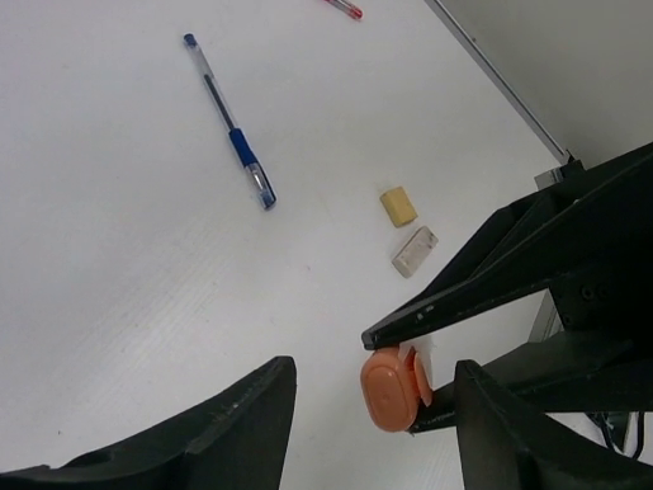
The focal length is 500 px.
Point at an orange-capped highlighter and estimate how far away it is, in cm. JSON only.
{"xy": [397, 386], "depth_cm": 14.0}
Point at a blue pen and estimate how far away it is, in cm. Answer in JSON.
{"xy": [250, 163], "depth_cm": 37.4}
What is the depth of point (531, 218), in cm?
16.8
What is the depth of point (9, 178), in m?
0.284
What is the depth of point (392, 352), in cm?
14.6
